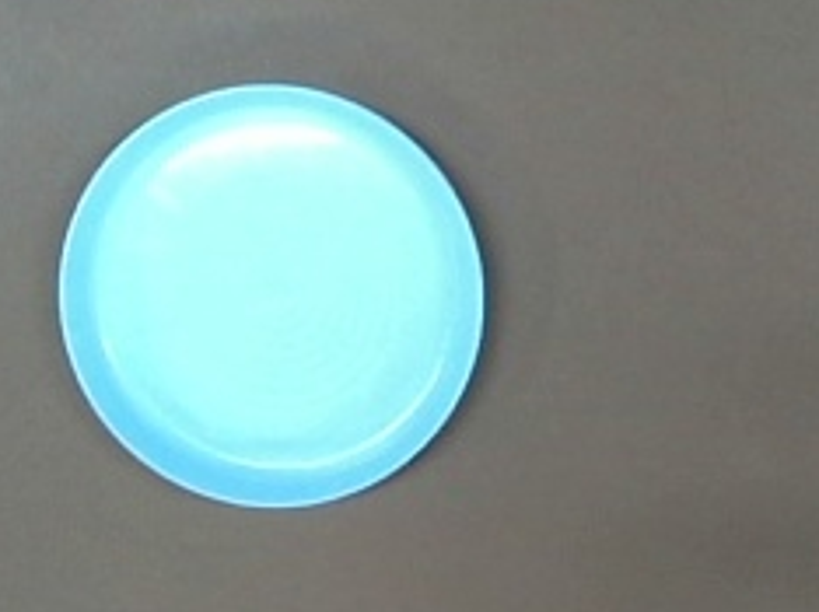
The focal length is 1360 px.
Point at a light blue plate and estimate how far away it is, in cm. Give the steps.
Pixel: (271, 278)
Edge pixels: (61, 295), (481, 295)
Apparent size = 481 − 61 = 420 px
Real size ≈ 18.5 cm
Distance = focal length × real size / apparent size = 1360 × 18.5 / 420 = 59.9 cm
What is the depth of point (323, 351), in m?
0.61
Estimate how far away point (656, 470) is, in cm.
62.5
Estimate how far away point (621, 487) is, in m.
0.63
